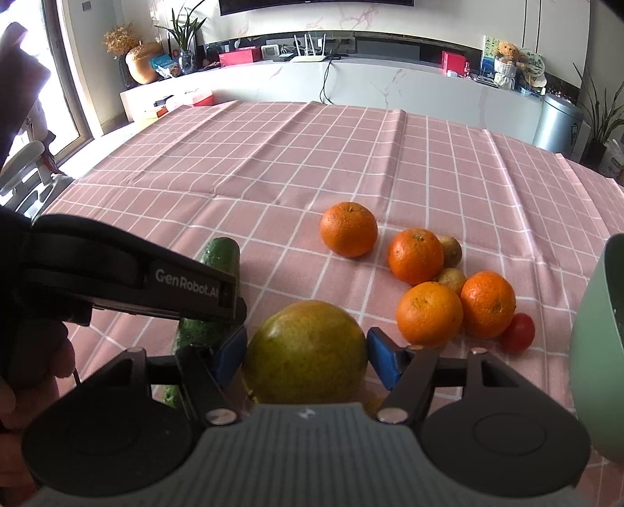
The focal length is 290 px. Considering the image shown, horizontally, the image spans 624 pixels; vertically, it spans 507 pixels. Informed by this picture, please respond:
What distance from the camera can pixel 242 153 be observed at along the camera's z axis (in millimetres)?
387

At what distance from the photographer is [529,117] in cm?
114.7

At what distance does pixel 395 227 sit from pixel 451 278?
86 millimetres

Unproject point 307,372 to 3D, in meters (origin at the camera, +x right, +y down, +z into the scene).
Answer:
(0.000, 0.042, 0.105)

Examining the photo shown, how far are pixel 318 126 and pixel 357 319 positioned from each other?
1.154 ft

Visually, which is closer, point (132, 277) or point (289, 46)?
point (132, 277)

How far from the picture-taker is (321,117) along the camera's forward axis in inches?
18.34

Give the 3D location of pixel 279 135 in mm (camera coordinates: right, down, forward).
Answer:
(-44, -196, 421)

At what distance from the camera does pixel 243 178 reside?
0.336 m

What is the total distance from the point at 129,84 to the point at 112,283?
108.70 inches

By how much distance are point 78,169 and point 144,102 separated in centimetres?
77.0

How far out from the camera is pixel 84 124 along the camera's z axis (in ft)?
6.100

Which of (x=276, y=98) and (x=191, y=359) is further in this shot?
(x=276, y=98)

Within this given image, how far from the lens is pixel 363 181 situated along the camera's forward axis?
319 mm

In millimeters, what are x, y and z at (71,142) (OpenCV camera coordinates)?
(-2122, -1078, 1806)

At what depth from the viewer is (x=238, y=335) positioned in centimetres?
11.6

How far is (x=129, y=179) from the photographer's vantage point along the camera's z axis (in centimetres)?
37.8

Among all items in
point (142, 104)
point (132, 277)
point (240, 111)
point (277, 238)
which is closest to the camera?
point (132, 277)

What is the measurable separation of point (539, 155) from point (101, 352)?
679 mm

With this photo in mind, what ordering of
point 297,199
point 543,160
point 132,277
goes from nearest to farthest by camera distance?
point 132,277 → point 297,199 → point 543,160

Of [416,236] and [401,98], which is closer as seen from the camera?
[416,236]

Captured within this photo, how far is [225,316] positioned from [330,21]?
6.458ft

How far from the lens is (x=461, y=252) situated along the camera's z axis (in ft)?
0.713
